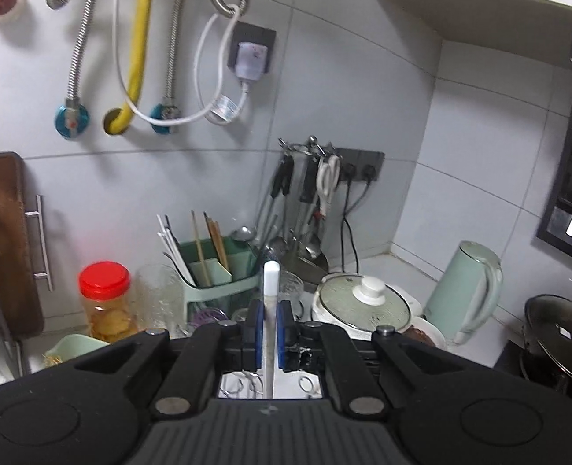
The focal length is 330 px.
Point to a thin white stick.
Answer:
(271, 283)

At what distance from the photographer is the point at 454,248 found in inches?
38.65

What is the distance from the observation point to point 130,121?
0.441 metres

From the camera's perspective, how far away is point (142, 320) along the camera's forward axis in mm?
542

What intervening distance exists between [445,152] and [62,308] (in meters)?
1.114

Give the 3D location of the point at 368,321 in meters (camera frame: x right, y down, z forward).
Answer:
(0.127, 0.135, 0.481)

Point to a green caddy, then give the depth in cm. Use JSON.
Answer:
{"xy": [222, 269], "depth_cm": 59.7}

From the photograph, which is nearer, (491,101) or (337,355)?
(337,355)

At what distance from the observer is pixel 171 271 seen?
0.550 metres

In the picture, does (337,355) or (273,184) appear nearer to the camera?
(337,355)

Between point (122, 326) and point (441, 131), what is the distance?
1032 millimetres

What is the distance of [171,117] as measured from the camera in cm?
47.5

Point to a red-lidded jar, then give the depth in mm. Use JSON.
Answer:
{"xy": [105, 301], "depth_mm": 459}

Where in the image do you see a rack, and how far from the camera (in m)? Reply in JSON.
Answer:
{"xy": [312, 141], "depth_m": 0.627}

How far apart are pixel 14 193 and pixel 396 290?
67.0cm

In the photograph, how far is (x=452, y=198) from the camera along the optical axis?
964 millimetres

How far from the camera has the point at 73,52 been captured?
351mm

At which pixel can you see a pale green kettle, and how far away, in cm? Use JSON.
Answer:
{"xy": [465, 293], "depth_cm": 68.6}

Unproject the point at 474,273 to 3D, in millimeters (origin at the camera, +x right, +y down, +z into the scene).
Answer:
(434, 94, 666)

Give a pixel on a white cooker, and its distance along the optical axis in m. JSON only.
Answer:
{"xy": [363, 301], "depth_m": 0.515}

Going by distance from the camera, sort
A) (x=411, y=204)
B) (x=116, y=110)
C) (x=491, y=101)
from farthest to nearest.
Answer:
(x=411, y=204), (x=491, y=101), (x=116, y=110)

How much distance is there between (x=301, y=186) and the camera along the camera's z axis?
64.5 cm

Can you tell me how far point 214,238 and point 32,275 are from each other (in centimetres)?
32.4
